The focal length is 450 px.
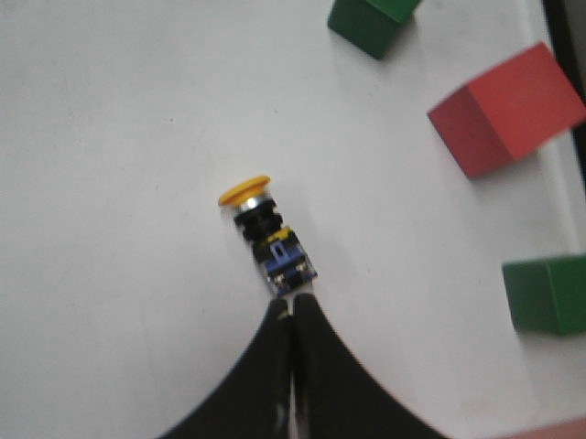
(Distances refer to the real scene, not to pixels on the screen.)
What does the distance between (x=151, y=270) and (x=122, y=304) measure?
0.026 m

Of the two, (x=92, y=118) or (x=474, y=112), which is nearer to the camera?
(x=474, y=112)

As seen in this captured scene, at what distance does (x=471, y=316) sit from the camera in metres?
0.301

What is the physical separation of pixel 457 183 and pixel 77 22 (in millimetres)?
273

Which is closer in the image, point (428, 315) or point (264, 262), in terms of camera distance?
point (264, 262)

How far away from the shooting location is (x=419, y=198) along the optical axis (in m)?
0.305

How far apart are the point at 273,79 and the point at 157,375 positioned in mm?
206

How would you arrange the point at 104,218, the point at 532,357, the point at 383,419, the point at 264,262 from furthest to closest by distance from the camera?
the point at 532,357
the point at 104,218
the point at 264,262
the point at 383,419

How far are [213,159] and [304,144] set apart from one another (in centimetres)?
6.2

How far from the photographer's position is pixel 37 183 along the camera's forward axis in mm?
277

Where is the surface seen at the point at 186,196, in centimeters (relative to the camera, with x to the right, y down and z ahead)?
(-7.2, -0.9, 29.1)

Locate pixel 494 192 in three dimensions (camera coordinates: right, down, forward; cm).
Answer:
(13.6, -1.2, 31.0)

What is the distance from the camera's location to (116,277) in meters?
0.277

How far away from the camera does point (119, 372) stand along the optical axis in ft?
0.888

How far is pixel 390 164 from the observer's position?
1.002 feet

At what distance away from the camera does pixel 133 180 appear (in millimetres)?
286

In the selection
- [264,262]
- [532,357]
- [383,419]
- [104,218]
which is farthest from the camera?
[532,357]

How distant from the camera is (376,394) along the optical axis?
0.072 metres

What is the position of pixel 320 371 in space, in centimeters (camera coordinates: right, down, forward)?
(0.4, 2.9, 8.0)

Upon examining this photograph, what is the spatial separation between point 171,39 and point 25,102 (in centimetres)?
10.0

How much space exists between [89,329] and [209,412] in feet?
0.774

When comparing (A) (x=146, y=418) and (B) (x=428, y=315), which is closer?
(A) (x=146, y=418)

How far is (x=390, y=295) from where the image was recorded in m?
0.297
